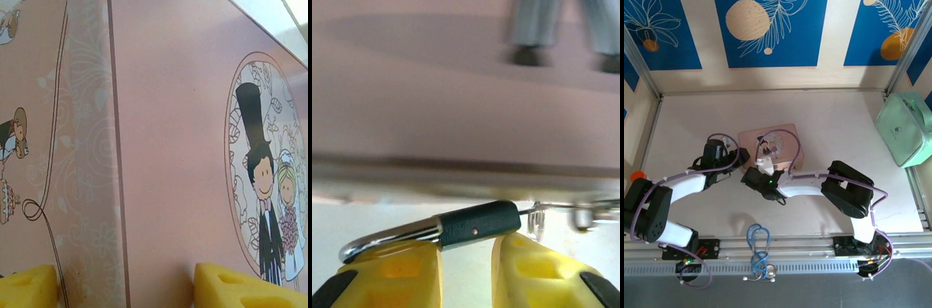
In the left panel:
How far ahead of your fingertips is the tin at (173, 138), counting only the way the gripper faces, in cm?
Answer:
roughly 2.2 centimetres
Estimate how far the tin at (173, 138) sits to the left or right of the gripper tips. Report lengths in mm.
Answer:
right 15 millimetres
